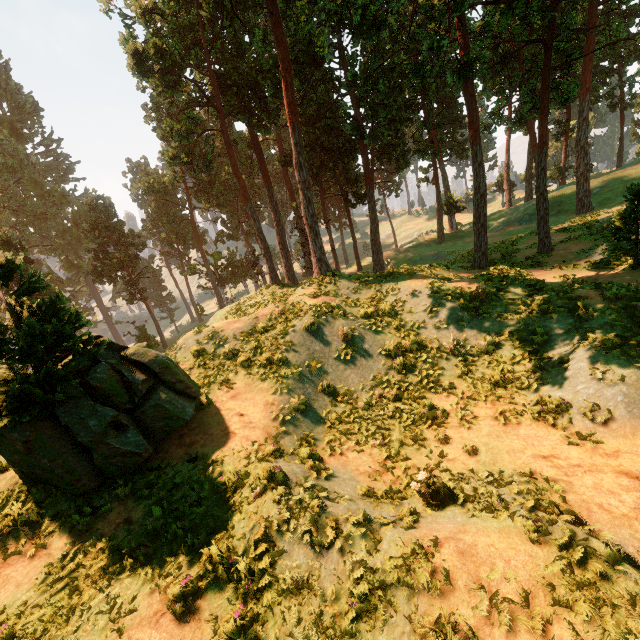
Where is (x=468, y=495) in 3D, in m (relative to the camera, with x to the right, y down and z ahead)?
(3.09, 3.65, 6.65)

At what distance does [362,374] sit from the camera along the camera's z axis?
498 inches

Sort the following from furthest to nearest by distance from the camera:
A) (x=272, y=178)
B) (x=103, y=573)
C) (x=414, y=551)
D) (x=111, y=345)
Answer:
(x=272, y=178) > (x=111, y=345) > (x=103, y=573) > (x=414, y=551)

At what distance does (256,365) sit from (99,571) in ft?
24.5

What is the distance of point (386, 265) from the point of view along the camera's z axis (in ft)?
138

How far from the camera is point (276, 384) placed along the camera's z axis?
11.8 m

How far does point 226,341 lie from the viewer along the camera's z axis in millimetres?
14695

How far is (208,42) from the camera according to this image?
24562 mm

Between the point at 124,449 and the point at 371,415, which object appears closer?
the point at 124,449

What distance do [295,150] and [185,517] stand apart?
16.3 meters

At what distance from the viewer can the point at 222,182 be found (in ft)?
170

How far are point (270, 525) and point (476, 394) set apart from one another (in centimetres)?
760

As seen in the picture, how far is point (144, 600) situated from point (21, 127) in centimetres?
8215

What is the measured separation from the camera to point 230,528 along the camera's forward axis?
682 cm

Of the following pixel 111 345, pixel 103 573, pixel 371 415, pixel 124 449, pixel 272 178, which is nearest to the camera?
pixel 103 573

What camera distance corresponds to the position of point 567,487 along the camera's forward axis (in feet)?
21.6

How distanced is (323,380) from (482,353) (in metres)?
6.07

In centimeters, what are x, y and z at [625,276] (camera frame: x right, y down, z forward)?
(1293, -184, 1355)

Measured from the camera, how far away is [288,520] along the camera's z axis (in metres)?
6.56

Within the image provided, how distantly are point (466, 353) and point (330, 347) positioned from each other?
5.28 m

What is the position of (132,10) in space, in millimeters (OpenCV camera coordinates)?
(-13879, -22910, 23688)

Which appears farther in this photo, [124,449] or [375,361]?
[375,361]

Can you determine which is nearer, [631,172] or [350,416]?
[350,416]
